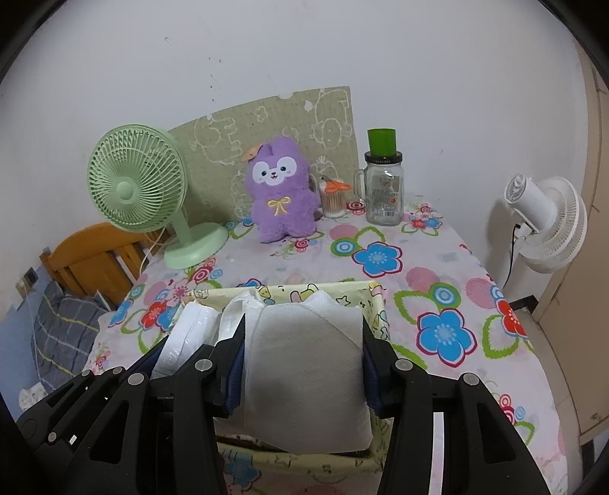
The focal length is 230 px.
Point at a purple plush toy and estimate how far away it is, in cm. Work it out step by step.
Pixel: (284, 205)
Edge pixels: (250, 194), (308, 183)
Apparent size = √((308 − 250)² + (194 − 183)²) = 59 px
Actual size ≈ 11.8 cm
Distance = focal length × actual size / apparent size = 230 × 11.8 / 59 = 46.0 cm
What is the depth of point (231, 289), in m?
0.219
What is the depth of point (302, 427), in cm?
7.2
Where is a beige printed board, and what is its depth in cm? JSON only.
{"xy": [318, 117], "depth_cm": 44.3}
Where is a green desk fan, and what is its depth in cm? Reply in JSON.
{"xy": [136, 174], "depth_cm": 29.3}
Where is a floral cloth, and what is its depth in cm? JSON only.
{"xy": [447, 316], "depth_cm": 25.2}
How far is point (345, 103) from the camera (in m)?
0.420
